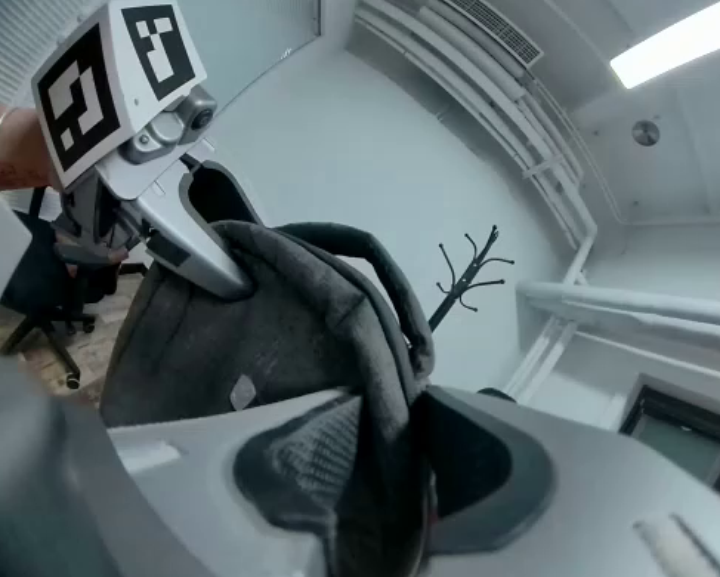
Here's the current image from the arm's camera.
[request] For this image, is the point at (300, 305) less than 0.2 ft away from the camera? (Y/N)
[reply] N
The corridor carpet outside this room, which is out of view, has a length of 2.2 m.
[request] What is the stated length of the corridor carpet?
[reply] 2.2 m
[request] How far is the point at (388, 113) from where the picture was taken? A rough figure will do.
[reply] 5 ft
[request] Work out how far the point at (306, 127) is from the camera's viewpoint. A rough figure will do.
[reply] 5 ft
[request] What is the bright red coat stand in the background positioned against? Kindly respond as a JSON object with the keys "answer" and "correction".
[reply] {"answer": "a pale wall", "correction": "The coat stand is black or dark in colour, not bright red."}
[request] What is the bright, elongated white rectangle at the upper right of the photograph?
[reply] A ceiling light
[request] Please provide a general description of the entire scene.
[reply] The photograph shows an indoor room with pale walls, viewed from close behind a gripper's jaws that hold part of a dark grey fabric bag. A second gripper bearing black-and-white square markers also grips the bag on the left. White pipes, a bright ceiling light, a coat stand and an office chair are visible in the background.
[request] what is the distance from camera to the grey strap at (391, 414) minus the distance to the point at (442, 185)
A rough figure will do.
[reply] -5 ft
